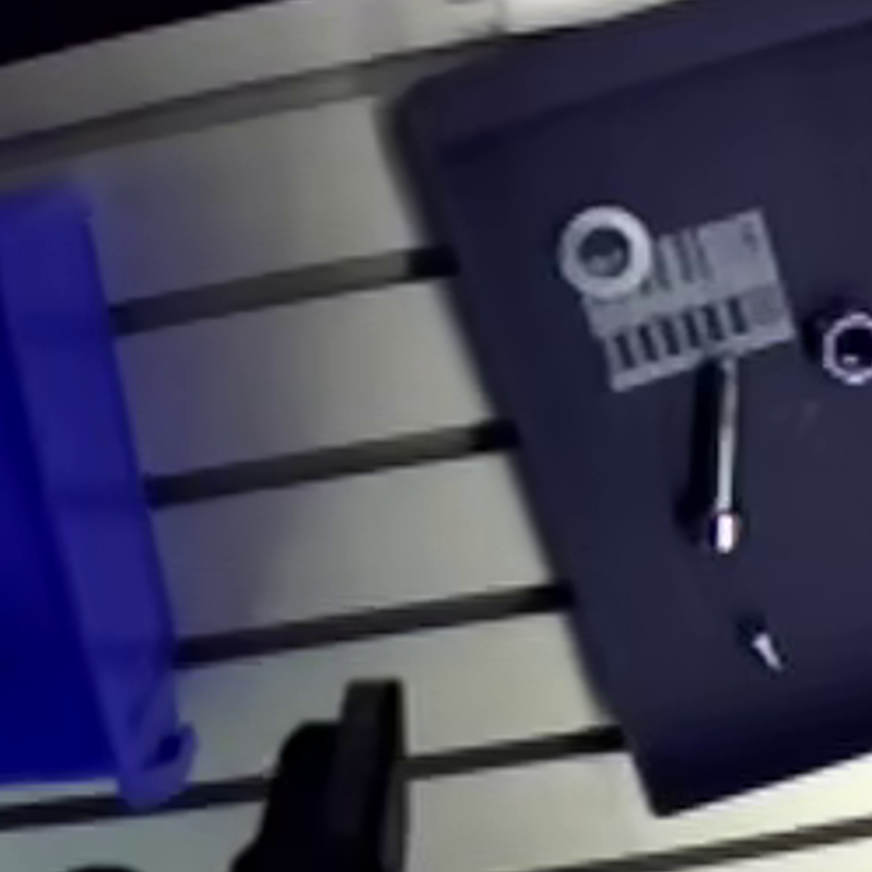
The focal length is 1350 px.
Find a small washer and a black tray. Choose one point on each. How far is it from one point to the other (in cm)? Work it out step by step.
Small washer: at (604, 239), depth ~ 33.2 cm
Black tray: at (751, 103), depth ~ 31.9 cm
Offset across the image ~ 5.0 cm
Depth offset = 33.2 - 31.9 = 1.3 cm
Straight-line distance = sqrt(offset across the image**2 + depth offset**2) = sqrt(5.0**2 + 1.3**2) = 5.2 cm
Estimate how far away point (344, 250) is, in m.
0.34
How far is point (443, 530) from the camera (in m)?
0.37
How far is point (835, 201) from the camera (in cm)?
32.9
